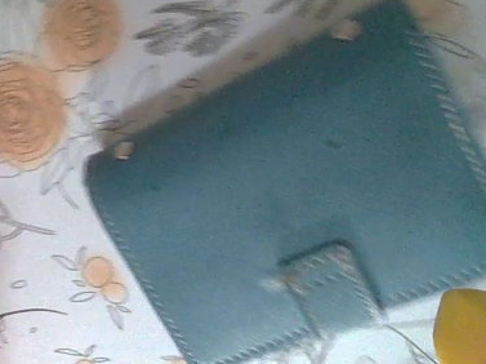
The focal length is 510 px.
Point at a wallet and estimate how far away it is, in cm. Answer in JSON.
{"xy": [321, 194], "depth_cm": 13.7}
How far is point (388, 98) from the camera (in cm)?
12.8
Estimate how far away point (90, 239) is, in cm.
18.2
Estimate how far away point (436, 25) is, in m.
0.138
